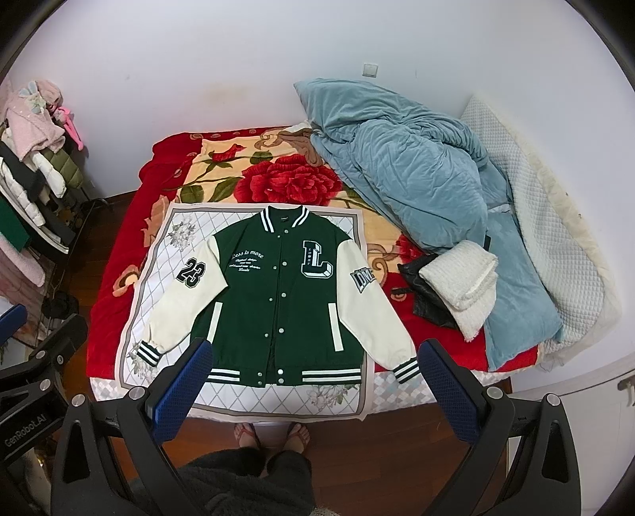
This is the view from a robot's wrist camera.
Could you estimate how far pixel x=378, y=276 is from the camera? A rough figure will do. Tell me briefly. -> Looks like 859 millimeters.
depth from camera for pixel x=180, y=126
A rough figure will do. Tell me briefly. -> Roughly 1162 millimeters from the viewpoint.
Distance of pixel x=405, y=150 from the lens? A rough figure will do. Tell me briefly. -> Estimated at 848 millimeters.
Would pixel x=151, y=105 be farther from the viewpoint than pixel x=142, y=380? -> Yes
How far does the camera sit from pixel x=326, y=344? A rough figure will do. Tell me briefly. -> Depth: 704 millimeters.
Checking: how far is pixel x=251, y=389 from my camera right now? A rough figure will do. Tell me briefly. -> I'd estimate 627 millimeters.
